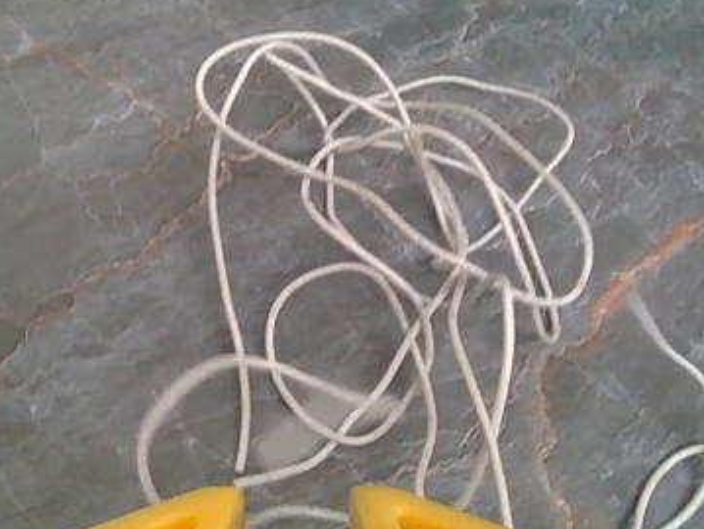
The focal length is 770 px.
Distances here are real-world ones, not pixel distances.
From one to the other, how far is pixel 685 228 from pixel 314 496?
0.133 metres

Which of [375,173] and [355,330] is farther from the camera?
[375,173]

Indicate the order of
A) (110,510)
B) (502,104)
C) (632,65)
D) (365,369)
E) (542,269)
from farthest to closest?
(632,65) > (502,104) > (542,269) > (365,369) > (110,510)

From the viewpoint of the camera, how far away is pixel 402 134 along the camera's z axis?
0.219 meters

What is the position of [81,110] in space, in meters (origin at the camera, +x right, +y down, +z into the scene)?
(-0.072, -0.041, 0.199)

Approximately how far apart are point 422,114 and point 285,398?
0.319ft

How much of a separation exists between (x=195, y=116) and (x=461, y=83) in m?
0.082

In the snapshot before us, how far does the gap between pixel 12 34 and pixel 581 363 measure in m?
0.175

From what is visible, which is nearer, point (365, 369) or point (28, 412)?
point (28, 412)

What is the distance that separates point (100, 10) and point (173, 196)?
0.226ft

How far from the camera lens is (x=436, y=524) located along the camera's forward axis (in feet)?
0.270

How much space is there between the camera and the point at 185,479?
0.159m

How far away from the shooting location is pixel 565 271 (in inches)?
8.17

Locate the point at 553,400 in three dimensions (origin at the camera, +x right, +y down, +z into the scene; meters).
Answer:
(0.047, 0.032, 0.188)

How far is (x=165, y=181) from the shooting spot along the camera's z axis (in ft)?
0.636

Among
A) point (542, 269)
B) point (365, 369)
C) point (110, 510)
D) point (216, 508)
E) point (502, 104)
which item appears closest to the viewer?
point (216, 508)

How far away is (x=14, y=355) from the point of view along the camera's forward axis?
0.163 m

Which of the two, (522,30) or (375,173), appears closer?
(375,173)

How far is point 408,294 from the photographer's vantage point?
0.193 metres

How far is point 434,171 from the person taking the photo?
0.706ft

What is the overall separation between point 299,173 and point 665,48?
0.142 metres

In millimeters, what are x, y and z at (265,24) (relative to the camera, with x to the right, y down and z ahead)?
(-26, -73, 229)

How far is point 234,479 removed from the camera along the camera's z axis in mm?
161
